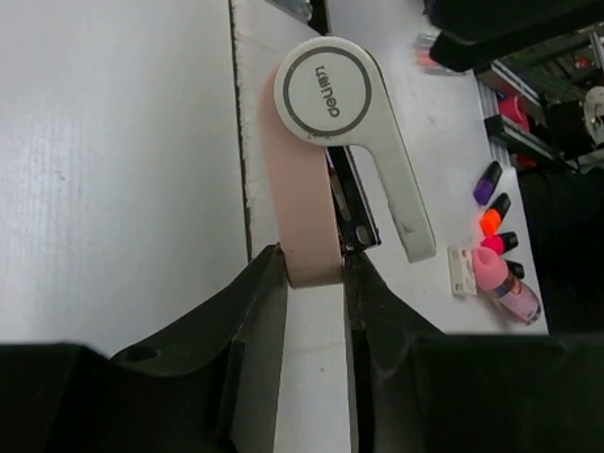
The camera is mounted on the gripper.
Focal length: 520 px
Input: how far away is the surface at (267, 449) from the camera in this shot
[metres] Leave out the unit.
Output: 0.113
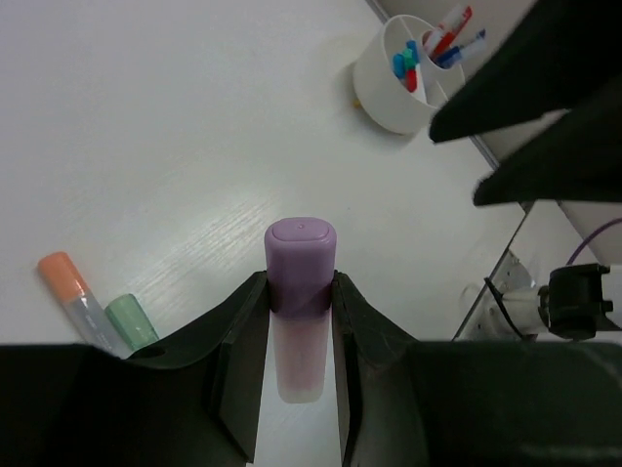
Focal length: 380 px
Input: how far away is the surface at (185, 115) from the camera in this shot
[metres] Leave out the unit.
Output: 0.444
